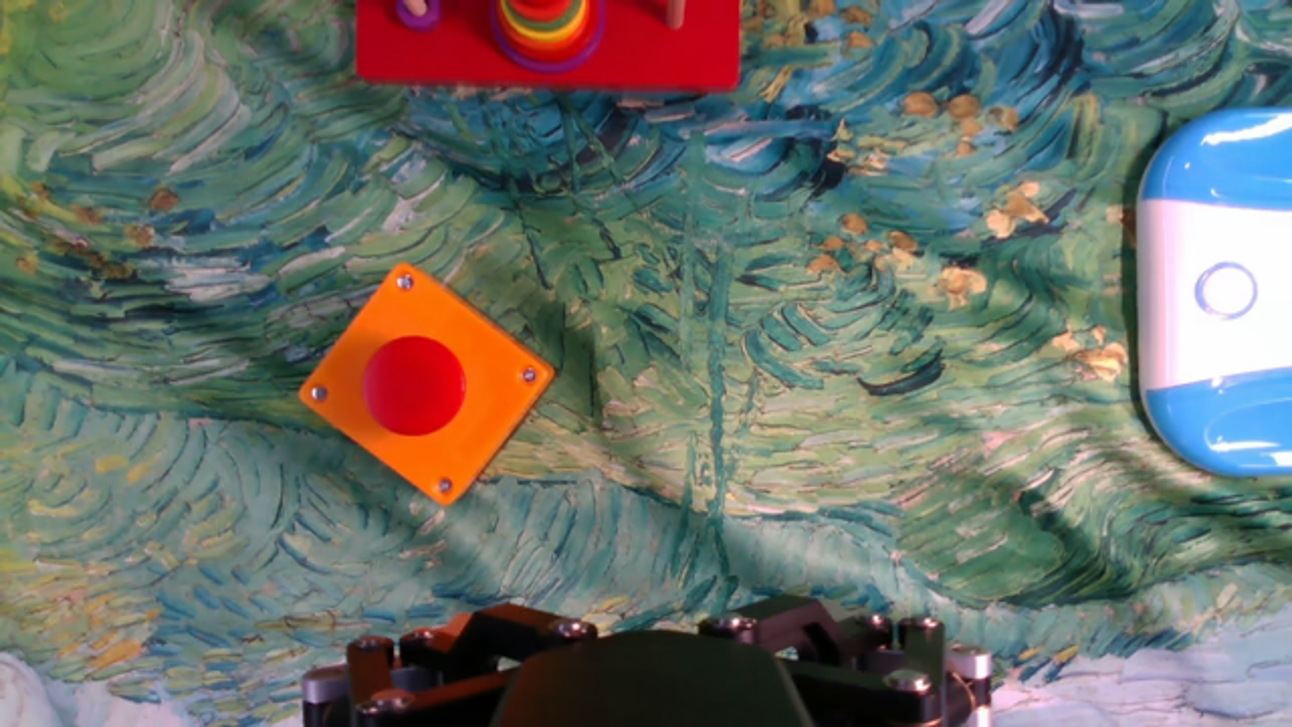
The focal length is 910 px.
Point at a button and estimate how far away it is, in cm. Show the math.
Pixel: (1226, 283)
Edge pixels: (1204, 306), (1251, 275)
Apparent size = √((1251 - 1204)² + (306 - 275)²) = 56 px
Real size ≈ 2.5 cm
Depth = focal length × real size / apparent size = 910 × 2.5 / 56 = 40.6 cm
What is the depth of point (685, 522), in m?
0.445
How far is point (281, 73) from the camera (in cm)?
43.9
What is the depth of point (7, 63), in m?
0.435
